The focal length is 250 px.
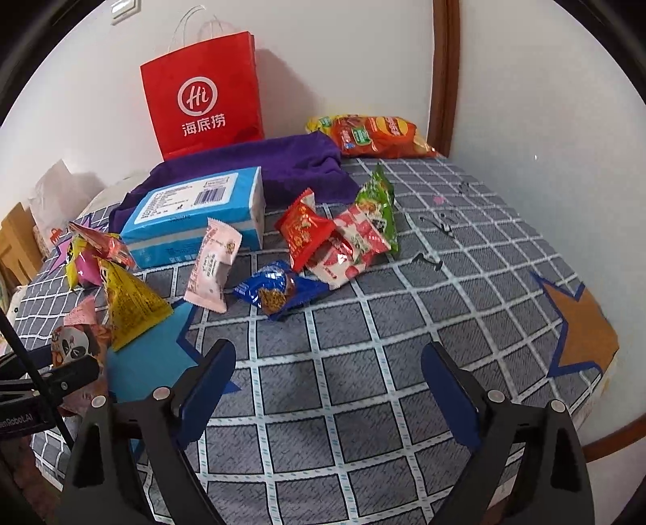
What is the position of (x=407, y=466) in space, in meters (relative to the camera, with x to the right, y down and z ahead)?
(0.047, 0.114, 0.110)

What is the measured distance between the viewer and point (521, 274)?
206mm

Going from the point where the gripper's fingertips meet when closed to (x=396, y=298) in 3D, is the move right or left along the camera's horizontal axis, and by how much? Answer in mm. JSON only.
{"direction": "right", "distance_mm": 54}

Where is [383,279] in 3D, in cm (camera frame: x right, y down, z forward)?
(4.7, 0.4, 21.0)

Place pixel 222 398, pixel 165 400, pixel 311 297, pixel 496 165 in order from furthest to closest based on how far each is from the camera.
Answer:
pixel 496 165 → pixel 311 297 → pixel 222 398 → pixel 165 400

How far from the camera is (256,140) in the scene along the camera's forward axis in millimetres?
441

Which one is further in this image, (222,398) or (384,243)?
(384,243)

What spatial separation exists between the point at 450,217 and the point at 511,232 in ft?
0.301

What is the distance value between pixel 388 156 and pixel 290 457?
459mm

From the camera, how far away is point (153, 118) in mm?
336

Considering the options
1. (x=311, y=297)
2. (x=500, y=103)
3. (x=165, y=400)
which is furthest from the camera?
(x=500, y=103)

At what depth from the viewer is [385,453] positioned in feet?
0.386

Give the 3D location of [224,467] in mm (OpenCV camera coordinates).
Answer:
(-63, 117, 107)

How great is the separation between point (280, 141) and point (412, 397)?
456 mm

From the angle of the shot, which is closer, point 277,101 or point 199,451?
point 199,451

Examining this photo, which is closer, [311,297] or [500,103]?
[311,297]

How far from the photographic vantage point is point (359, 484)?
0.339 ft

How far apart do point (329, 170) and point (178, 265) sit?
208mm

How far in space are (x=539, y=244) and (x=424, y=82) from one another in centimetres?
54.2

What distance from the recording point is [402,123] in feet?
1.338

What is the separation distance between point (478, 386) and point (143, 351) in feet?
0.739

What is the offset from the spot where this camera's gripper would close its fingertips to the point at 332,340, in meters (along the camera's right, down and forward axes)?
(0.002, 0.009, 0.040)

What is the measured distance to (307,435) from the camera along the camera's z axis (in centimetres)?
12.7

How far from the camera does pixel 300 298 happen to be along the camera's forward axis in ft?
0.610

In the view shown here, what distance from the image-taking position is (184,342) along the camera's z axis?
6.54 inches

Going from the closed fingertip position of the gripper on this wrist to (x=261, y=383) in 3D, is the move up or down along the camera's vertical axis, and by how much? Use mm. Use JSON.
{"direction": "down", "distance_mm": 34}

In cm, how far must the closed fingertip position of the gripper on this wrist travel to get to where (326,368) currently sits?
3.7
